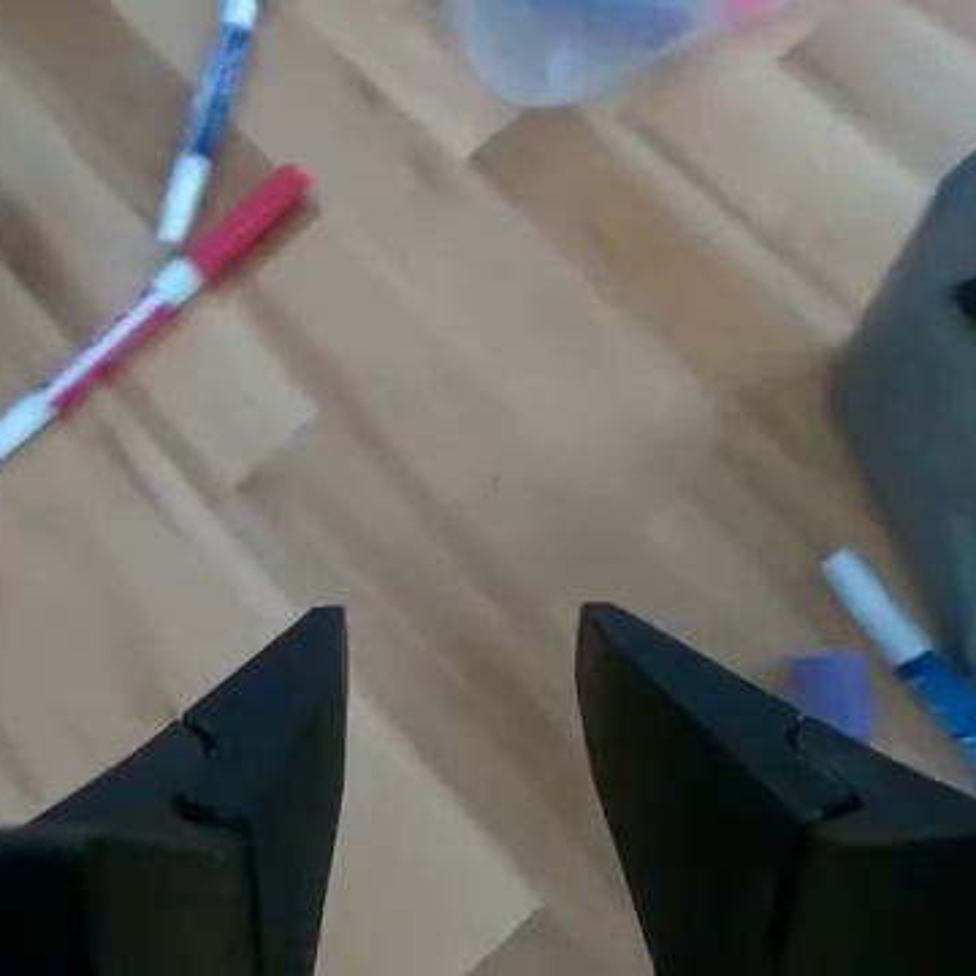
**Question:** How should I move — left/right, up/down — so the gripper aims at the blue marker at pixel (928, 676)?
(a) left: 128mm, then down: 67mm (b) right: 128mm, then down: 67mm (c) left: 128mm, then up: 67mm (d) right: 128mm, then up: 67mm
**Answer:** b

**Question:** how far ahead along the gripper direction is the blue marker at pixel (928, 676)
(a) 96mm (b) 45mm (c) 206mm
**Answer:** a

